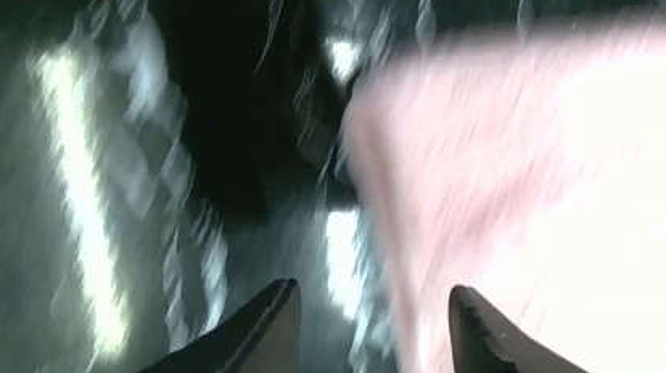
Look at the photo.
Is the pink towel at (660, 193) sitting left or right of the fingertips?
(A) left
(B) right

B

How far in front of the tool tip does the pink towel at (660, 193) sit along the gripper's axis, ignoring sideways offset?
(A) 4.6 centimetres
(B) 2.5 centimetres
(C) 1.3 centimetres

A

